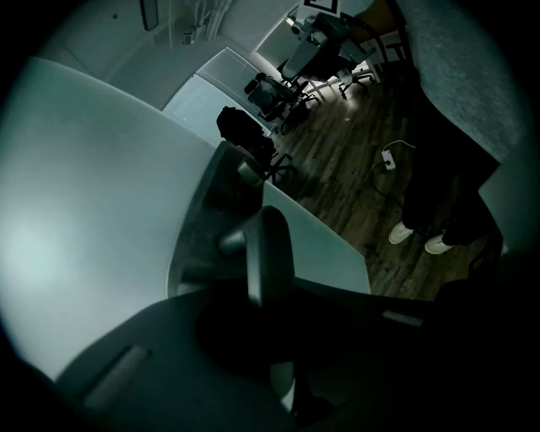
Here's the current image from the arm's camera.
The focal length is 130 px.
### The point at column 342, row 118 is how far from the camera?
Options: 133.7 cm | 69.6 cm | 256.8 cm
133.7 cm

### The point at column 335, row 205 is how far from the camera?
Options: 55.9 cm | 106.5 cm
106.5 cm

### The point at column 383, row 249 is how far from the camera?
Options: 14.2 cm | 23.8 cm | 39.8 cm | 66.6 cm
66.6 cm

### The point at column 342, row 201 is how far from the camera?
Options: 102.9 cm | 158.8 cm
102.9 cm

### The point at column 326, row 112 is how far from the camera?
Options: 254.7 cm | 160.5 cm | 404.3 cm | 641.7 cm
160.5 cm

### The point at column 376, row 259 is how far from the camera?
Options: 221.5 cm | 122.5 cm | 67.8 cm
67.8 cm

